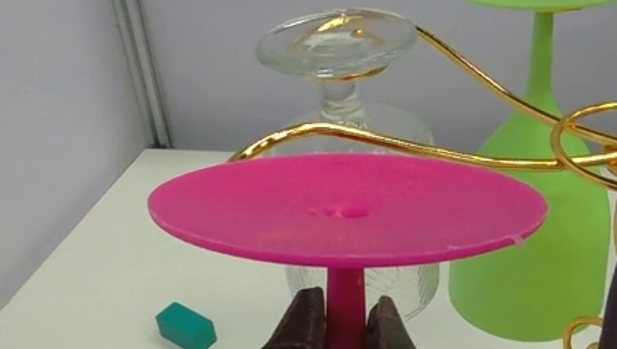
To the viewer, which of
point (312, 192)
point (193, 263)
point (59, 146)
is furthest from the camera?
point (59, 146)

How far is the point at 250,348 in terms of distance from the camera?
0.56 m

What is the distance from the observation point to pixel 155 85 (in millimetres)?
938

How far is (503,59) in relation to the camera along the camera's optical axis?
0.82m

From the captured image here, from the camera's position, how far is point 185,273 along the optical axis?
0.67 m

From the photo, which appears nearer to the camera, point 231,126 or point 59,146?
point 59,146

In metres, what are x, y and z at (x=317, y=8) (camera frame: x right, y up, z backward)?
(0.012, 0.214, -0.841)

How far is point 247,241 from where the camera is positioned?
3.92 inches

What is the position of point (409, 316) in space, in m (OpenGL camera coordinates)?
(0.094, -0.132, -0.574)

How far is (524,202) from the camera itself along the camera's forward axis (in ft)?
0.38

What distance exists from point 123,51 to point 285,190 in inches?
32.95

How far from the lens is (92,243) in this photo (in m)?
0.73

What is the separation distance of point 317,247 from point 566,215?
0.745ft

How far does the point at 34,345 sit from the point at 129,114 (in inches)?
15.90

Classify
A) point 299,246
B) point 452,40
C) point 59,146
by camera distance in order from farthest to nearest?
point 452,40 > point 59,146 > point 299,246

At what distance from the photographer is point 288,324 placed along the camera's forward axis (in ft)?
0.38

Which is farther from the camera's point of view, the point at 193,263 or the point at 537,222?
the point at 193,263

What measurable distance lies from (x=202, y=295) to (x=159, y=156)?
0.32 metres

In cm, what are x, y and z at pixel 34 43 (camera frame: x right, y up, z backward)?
(-30.1, 14.3, -72.3)

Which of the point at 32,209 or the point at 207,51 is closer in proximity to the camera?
the point at 32,209

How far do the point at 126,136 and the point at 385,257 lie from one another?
33.87 inches

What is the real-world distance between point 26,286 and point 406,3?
1.824 feet

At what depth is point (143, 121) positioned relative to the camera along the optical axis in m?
0.96
